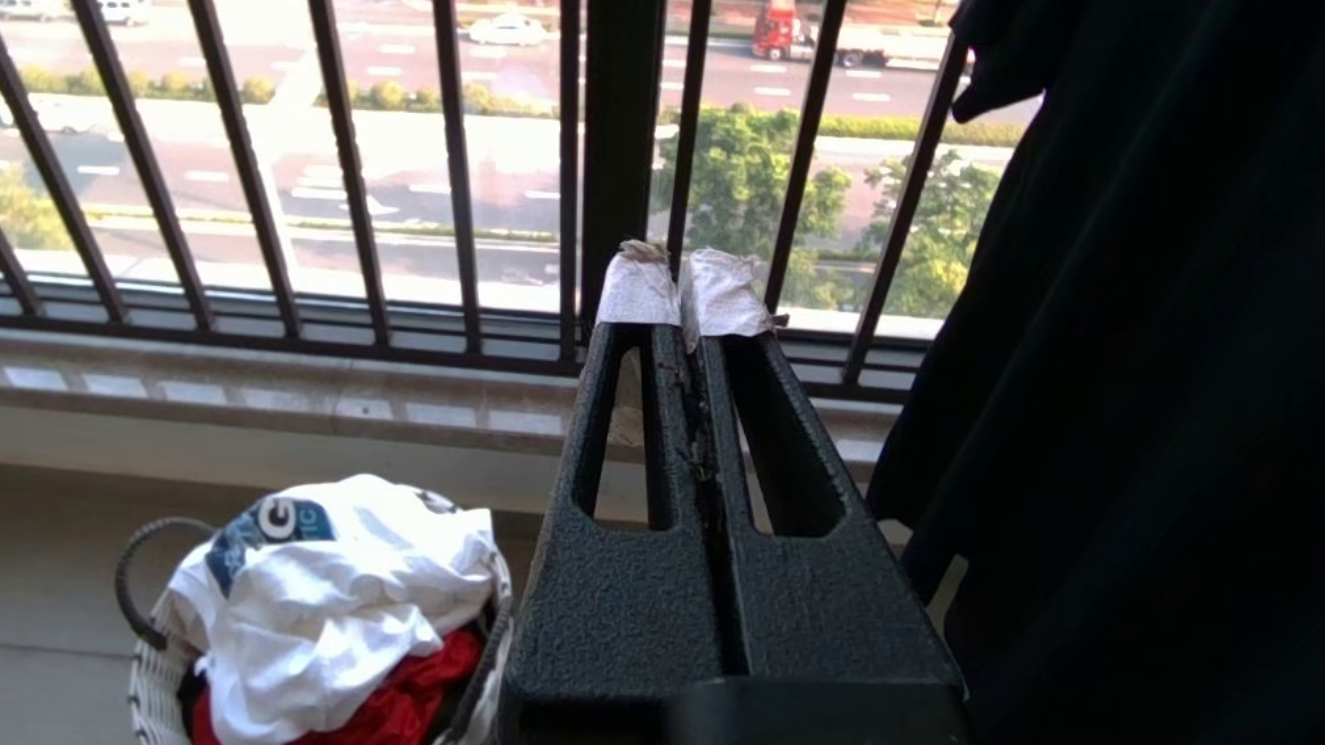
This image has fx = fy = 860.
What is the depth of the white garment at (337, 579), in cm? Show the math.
Actual size ~ 22.2 cm
Opposite edges: (308, 485), (373, 690)
Size in the image = sqrt((373 - 308)**2 + (690 - 485)**2) = 215 px
Depth = focal length * actual size / size in the image = 860 * 22.2 / 215 = 88.8 cm
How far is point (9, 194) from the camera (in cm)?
113.5
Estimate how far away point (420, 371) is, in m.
1.25
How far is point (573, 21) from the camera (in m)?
0.89
